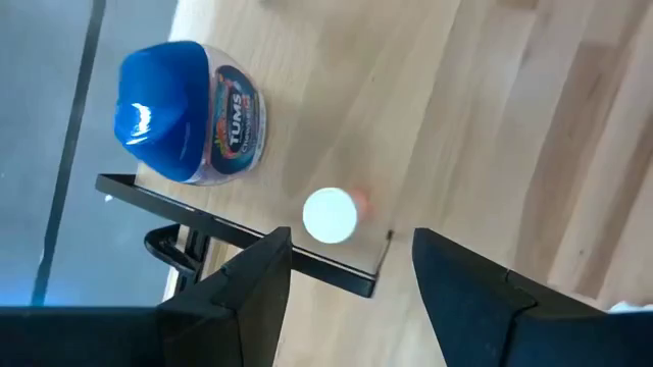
> Find the blue-labelled bottle in the camera frame (x right, y down, z forward) and report its coordinates in centimetres.
(-6.2, -2.7, 14.7)
